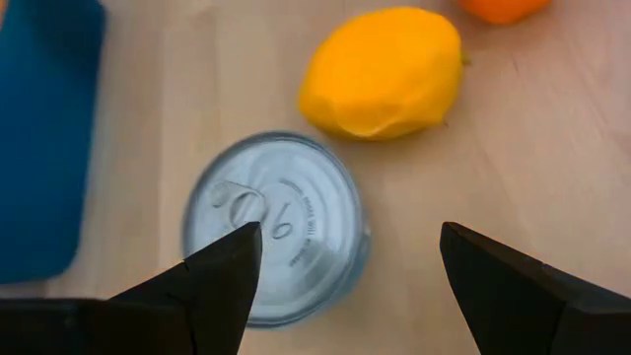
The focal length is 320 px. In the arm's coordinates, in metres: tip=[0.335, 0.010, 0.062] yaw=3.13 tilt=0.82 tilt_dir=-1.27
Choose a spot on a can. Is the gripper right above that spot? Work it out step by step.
Can: pixel (274, 226)
Spot straight below the gripper: (362, 250)
Gap right in the picture: about -0.037 m
Gap up in the picture: about 0.012 m
Picture right, in the arm's axes = (cos(yaw), sin(yaw)) = (cos(3.13), sin(3.13)) = (-1.000, 0.012)
Picture up, in the arm's axes = (-sin(yaw), cos(yaw)) = (-0.012, -1.000)
Move = gap right * picture right + gap up * picture up = -0.037 * (-1.000, 0.012) + 0.012 * (-0.012, -1.000) = (0.037, -0.012) m
Target = tip + move = (0.335, 0.010) + (0.037, -0.012) = (0.372, -0.002) m
Distance to move = sqrt(0.037^2 + (-0.012)^2) = 0.039 m
Lined up (within 0.02 m)? 0.039 >= 0.02, so no
